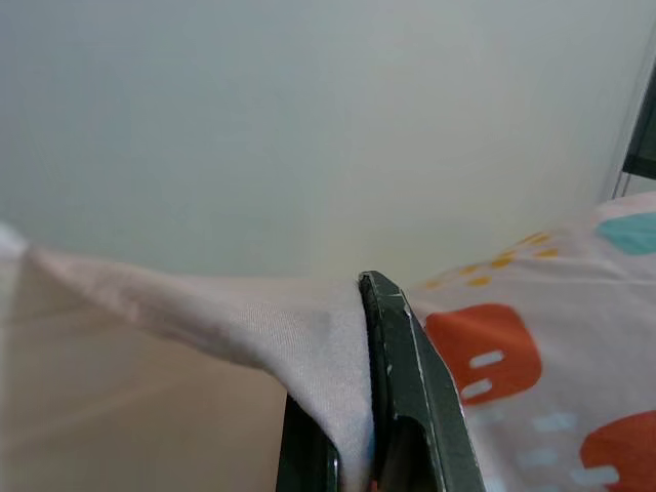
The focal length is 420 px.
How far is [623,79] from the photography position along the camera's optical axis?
87.7 cm

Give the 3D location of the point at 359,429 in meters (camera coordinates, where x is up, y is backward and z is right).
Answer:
(-0.029, -0.065, 0.004)

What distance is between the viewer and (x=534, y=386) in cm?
13.0

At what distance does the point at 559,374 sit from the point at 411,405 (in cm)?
8.9

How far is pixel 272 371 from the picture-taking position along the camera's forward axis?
7.2cm

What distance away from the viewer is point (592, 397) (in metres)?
0.123

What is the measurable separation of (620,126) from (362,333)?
1.093 m

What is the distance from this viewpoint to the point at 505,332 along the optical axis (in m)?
0.145

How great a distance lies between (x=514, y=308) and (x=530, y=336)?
1.4 cm

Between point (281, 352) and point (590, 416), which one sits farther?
point (590, 416)

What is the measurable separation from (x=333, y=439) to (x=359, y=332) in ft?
0.065

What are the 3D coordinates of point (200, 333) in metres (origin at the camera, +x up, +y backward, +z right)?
(-0.018, -0.085, -0.027)

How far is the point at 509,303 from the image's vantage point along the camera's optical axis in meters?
0.155

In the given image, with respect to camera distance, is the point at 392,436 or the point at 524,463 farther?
the point at 524,463

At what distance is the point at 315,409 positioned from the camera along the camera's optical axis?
6.5cm

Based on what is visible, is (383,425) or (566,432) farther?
(566,432)

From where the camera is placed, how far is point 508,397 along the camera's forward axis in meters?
0.130

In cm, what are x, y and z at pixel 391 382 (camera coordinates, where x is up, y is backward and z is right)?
(-2.1, -6.6, 0.9)

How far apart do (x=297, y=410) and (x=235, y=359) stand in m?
0.016

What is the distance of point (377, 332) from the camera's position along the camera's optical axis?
0.074 meters
